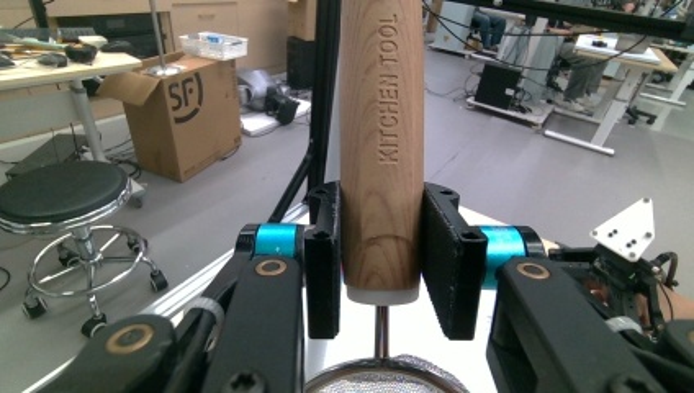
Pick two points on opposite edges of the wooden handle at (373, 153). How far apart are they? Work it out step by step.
True span ~ 2.3 cm
Opposite edges: (341, 153), (423, 153)
Apparent span = 423 - 341 = 82 px
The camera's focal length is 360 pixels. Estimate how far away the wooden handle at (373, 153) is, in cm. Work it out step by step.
Depth = focal length * true span / apparent span = 360 * 2.3 / 82 = 10.1 cm
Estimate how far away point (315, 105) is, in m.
1.52
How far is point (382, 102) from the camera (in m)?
0.10
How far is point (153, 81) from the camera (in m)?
1.51
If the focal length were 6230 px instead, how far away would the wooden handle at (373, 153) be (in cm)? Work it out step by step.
Depth = focal length * true span / apparent span = 6230 * 2.3 / 82 = 174.7 cm
